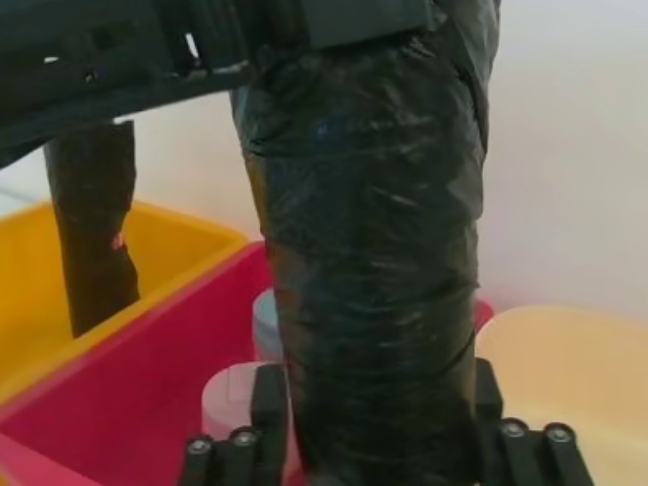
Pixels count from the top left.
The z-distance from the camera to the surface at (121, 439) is 14 in.
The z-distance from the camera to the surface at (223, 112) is 20 in.
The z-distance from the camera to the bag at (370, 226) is 5 in.
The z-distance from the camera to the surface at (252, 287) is 18 in.
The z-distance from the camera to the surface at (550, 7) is 14 in.
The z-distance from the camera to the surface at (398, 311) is 5 in.
